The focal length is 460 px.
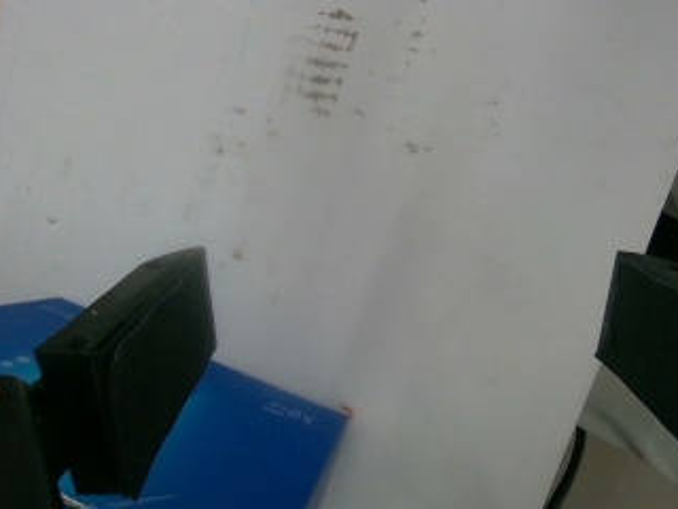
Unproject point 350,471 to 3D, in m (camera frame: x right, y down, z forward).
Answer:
(0.008, 0.154, 0.324)

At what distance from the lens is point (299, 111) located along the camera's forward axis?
32.0 cm

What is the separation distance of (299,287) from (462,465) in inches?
6.52

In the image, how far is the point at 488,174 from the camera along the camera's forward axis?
0.974 ft

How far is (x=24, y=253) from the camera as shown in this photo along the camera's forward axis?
0.368 m

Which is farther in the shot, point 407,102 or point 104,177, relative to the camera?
point 104,177

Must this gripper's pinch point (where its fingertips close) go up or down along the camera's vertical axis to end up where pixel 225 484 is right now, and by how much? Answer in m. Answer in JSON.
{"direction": "down", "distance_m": 0.103}

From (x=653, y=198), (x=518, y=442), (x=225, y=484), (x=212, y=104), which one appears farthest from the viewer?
(x=212, y=104)

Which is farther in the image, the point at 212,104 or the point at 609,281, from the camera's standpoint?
the point at 212,104

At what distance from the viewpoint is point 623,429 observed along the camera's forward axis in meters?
0.409

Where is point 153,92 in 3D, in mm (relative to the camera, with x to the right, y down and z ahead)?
(-136, -119, 340)

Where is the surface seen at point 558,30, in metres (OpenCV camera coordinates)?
(0.140, -0.143, 0.285)

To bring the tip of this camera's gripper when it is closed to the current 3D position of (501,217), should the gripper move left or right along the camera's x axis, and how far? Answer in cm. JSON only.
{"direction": "right", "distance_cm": 9.1}

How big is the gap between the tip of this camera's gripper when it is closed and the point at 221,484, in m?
0.164

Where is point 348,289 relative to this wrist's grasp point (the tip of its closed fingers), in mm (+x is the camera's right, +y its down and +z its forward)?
(-9, 18, 207)

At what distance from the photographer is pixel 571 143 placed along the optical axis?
28.6cm

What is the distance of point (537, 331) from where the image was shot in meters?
0.296

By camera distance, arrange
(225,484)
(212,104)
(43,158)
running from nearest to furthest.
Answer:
(225,484) < (212,104) < (43,158)

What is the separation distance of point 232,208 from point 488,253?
0.181 metres

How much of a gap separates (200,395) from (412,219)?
177 millimetres

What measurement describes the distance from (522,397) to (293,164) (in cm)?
22.1

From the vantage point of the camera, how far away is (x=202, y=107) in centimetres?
33.3

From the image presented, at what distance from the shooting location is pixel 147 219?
34.6 cm

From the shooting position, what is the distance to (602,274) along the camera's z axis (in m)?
0.286

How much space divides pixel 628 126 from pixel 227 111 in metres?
0.267

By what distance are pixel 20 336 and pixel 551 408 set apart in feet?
1.108
